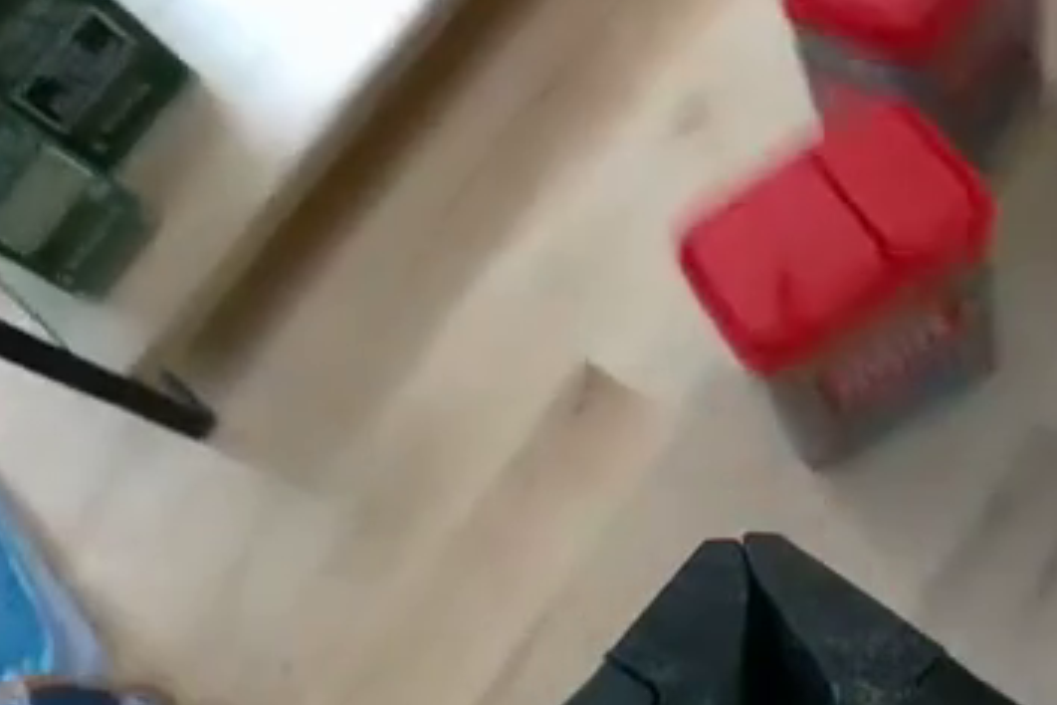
the red-lidded jar at [834, 261] real width ... 6.3 centimeters
